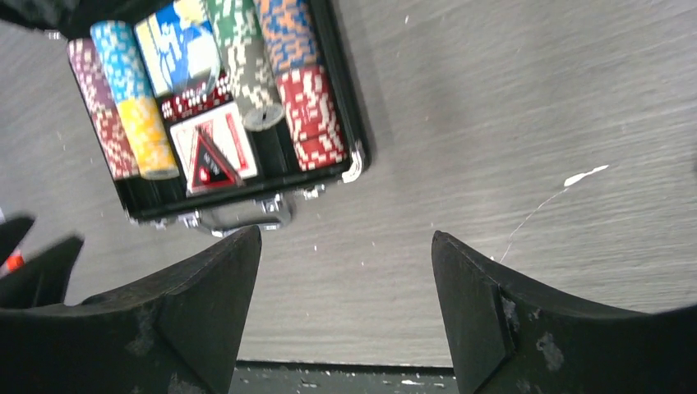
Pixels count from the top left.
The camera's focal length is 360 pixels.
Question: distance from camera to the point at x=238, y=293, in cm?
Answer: 12.6 cm.

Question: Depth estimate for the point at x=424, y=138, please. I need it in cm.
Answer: 27.5 cm.

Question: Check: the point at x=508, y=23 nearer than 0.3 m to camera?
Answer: Yes.

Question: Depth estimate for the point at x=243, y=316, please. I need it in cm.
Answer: 13.1 cm.

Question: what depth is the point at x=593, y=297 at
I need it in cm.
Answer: 25.4 cm.

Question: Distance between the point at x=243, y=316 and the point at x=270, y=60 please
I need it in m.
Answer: 0.215 m.

